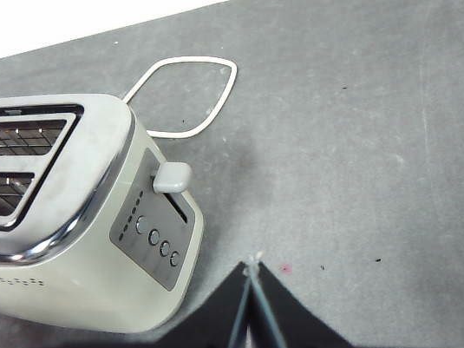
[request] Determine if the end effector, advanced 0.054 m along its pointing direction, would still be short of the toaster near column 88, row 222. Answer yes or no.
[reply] Yes
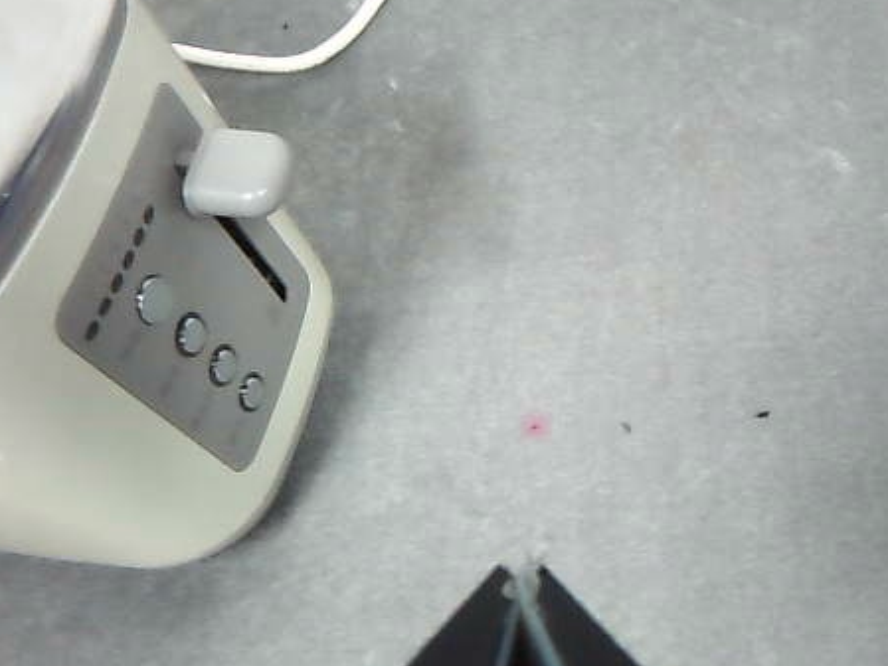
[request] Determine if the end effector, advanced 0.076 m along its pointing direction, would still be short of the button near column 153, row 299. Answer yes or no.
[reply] Yes
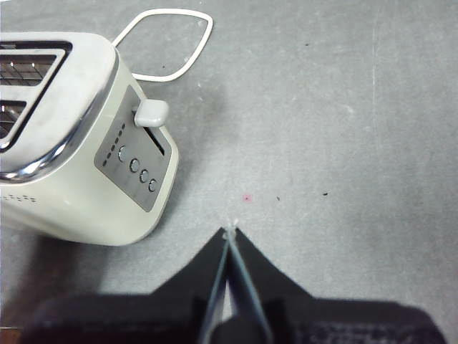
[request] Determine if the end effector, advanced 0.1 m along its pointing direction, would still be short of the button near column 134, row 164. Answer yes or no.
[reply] Yes
